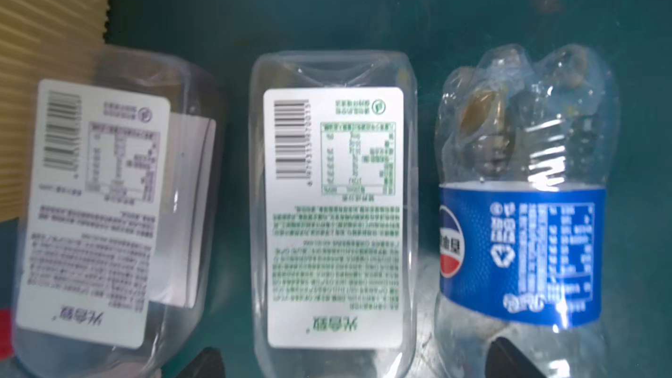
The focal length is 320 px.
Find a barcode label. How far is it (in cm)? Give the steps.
Position in the image: (290, 111)
Edge pixels: (274, 139), (310, 139)
Apparent span = 310 - 274 = 36 px
Real span ~ 1.3 cm
Depth = focal length * real span / apparent span = 320 * 1.3 / 36 = 11.6 cm
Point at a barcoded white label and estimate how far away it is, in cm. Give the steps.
Position in the image: (101, 131)
Edge pixels: (79, 339), (105, 88)
Apparent span = sqrt((105 - 79)**2 + (339 - 88)**2) = 252 px
Real span ~ 9.0 cm
Depth = focal length * real span / apparent span = 320 * 9.0 / 252 = 11.4 cm
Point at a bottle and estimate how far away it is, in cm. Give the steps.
Position in the image: (334, 103)
Edge pixels: (251, 242), (417, 240)
Apparent span = sqrt((417 - 251)**2 + (242 - 240)**2) = 166 px
Real span ~ 6.4 cm
Depth = focal length * real span / apparent span = 320 * 6.4 / 166 = 12.3 cm
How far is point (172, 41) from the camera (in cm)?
16.0
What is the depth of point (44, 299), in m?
0.123
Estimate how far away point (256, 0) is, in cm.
15.8
